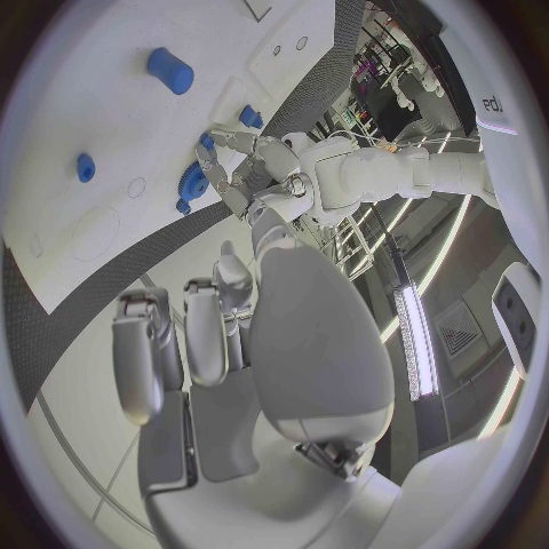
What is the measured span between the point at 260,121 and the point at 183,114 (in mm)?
138

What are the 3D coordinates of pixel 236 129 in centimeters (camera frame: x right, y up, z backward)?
(-5.1, 18.1, -19.8)

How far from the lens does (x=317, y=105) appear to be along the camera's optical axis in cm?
37.2

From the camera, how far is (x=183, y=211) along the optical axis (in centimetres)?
22.9

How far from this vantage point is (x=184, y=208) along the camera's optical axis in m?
0.228

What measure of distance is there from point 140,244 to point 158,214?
53 millimetres

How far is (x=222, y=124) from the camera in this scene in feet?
0.548

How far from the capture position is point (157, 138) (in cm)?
11.0

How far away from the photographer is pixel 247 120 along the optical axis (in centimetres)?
17.8

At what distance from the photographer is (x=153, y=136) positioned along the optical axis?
0.104 meters

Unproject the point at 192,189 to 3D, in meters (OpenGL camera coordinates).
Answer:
(-0.119, 0.106, -0.209)

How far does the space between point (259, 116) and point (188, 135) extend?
4.95 inches

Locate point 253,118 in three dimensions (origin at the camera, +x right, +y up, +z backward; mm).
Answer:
(-23, 180, -179)

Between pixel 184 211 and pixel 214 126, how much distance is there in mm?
120

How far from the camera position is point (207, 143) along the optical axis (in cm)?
16.4

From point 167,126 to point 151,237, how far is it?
167 millimetres

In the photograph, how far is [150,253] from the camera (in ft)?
0.819

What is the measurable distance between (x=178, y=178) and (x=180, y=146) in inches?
1.97
